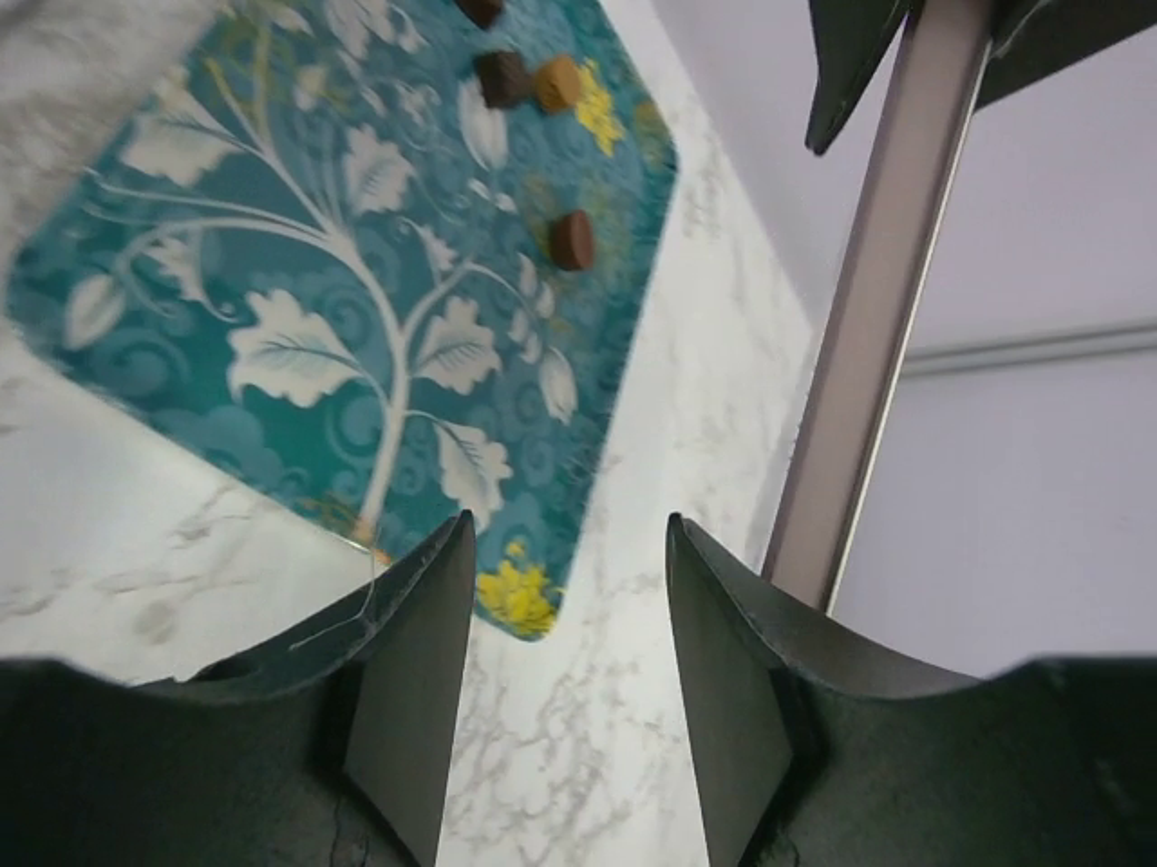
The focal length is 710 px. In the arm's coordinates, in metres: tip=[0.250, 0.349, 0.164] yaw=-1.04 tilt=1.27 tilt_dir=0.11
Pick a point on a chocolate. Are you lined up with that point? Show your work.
Chocolate: pixel (572, 233)
Where the gripper would land if lowered straight down: (215, 548)
Gap right in the picture ~ 0.169 m
Gap up in the picture ~ 0.174 m
Picture right, in the arm's axes = (cos(yaw), sin(yaw)) = (cos(-1.04), sin(-1.04)) = (0.506, -0.862)
Picture up, in the arm's axes = (-sin(yaw), cos(yaw)) = (0.862, 0.506)
Move = gap right * picture right + gap up * picture up = 0.169 * (0.506, -0.862) + 0.174 * (0.862, 0.506) = (0.236, -0.058) m
Goal = tip + move = (0.250, 0.349) + (0.236, -0.058) = (0.486, 0.291) m
Length of the move = sqrt(0.236**2 + (-0.058)**2) = 0.243 m
Lined up (within 0.02 m)? 0.243 >= 0.02, so no
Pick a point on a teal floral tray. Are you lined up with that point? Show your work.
Teal floral tray: pixel (295, 270)
Where the gripper would land if lowered straight down: (215, 548)
Gap right in the picture ~ 0.017 m
Gap up in the picture ~ 0.105 m
Picture right, in the arm's axes = (cos(yaw), sin(yaw)) = (cos(-1.04), sin(-1.04)) = (0.506, -0.862)
Picture up, in the arm's axes = (-sin(yaw), cos(yaw)) = (0.862, 0.506)
Move = gap right * picture right + gap up * picture up = 0.017 * (0.506, -0.862) + 0.105 * (0.862, 0.506) = (0.099, 0.038) m
Goal = tip + move = (0.250, 0.349) + (0.099, 0.038) = (0.349, 0.387) m
Length of the move = sqrt(0.099**2 + 0.038**2) = 0.106 m
Lined up (within 0.02 m)? 0.106 >= 0.02, so no
